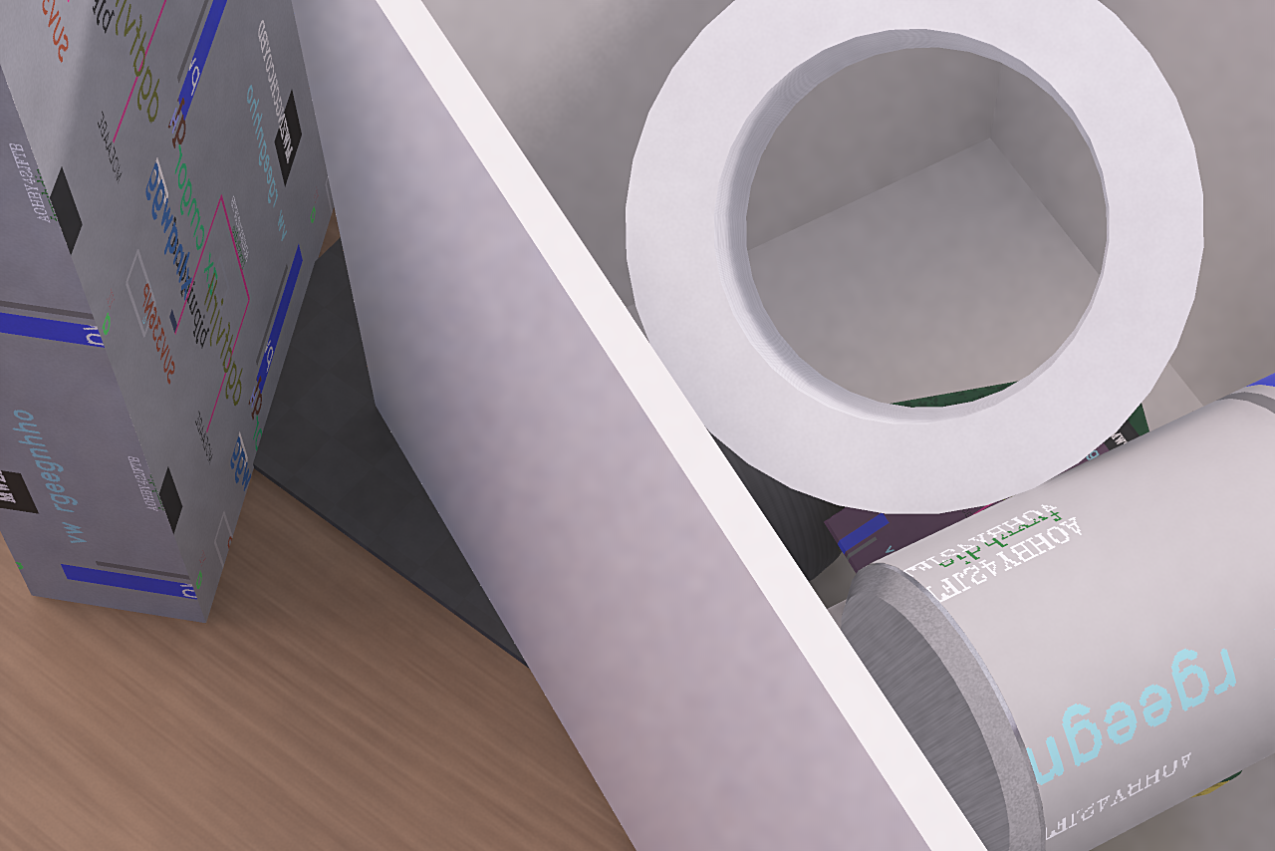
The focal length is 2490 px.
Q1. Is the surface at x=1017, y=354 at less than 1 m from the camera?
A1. Yes.

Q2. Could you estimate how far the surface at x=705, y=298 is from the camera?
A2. About 0.488 m.

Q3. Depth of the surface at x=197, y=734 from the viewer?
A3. About 0.629 m.

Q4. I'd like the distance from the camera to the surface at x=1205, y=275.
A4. About 0.634 m.

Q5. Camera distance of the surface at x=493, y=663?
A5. About 0.638 m.

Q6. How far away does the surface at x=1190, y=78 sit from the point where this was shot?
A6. About 0.598 m.

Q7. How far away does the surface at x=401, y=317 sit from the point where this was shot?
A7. About 0.582 m.

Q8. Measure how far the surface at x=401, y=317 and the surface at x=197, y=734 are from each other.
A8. About 0.127 m.

